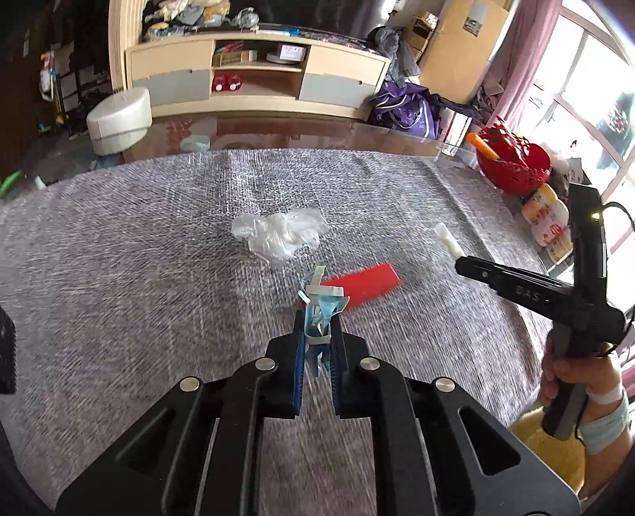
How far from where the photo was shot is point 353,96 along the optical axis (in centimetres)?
124.0

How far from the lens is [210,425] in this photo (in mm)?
60

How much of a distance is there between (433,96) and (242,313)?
1780 mm

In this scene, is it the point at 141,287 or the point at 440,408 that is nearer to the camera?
the point at 440,408

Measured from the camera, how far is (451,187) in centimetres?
35.2

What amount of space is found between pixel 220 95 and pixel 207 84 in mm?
105

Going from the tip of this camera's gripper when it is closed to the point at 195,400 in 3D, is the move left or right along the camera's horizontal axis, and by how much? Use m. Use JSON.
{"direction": "left", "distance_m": 0.036}

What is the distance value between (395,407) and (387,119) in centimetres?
157.1

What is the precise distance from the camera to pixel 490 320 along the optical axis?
215 millimetres

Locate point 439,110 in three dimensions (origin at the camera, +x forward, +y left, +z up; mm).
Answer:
(1311, -830, 995)

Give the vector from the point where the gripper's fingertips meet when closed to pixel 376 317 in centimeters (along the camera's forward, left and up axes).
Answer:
(5.9, -4.7, -1.5)

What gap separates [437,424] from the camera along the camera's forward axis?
5.3cm

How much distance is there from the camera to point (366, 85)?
1.19 meters

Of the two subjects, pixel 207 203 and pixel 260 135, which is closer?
pixel 207 203

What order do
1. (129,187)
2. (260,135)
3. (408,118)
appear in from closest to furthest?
(129,187) < (260,135) < (408,118)

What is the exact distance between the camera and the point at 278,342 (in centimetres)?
9.2

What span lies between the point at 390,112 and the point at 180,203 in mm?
1459

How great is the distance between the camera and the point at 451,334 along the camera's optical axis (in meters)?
0.20

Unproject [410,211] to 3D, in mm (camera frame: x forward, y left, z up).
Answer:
(283, -113, 55)

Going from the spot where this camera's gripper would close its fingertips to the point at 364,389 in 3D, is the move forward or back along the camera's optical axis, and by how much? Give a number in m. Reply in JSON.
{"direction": "back", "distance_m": 0.061}

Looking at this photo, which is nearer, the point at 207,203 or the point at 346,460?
the point at 346,460

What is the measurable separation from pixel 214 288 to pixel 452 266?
241 millimetres

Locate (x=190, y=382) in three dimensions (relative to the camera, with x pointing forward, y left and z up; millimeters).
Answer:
(63, 41, -41)

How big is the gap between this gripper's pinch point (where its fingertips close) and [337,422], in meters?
0.08

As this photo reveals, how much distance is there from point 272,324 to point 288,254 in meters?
0.05

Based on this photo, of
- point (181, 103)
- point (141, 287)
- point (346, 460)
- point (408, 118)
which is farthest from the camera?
point (408, 118)

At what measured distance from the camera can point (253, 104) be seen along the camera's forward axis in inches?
45.23
